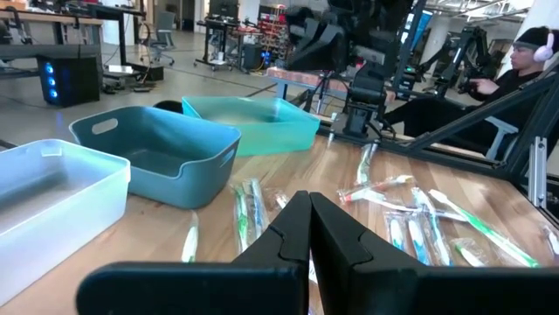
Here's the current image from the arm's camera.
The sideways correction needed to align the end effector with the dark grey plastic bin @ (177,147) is 18.9 centimeters to the left.
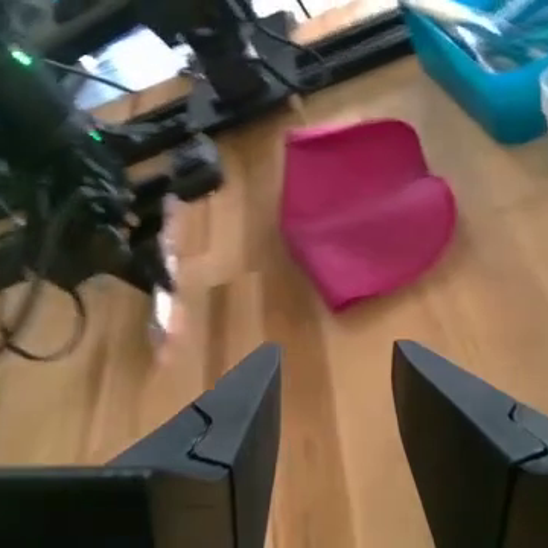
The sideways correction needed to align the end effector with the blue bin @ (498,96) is 12.5 centimeters to the right.
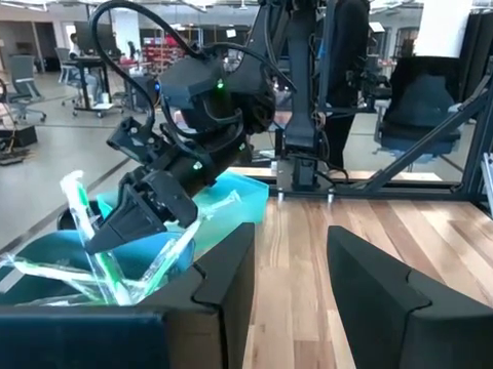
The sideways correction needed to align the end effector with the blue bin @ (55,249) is 27.7 centimeters to the left.
